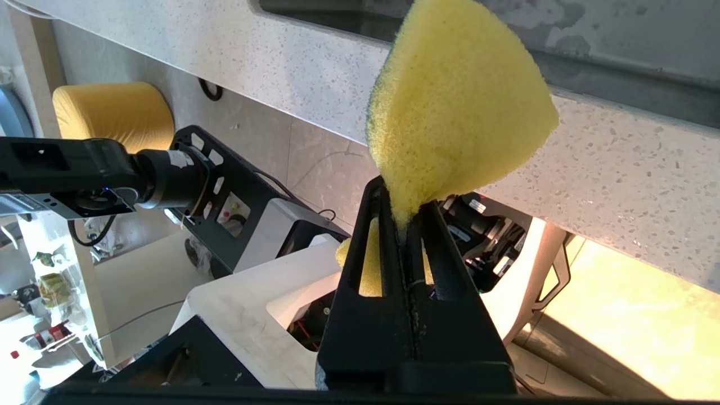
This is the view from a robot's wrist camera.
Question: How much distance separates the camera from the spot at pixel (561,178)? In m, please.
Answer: 0.284

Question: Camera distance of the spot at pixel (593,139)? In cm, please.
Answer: 26.3

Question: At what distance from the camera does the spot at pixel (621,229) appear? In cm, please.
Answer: 27.1

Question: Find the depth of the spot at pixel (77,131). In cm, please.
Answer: 183.4

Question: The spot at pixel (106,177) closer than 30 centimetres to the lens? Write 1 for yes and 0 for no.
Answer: 0

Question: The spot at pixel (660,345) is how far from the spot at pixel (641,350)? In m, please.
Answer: 0.053

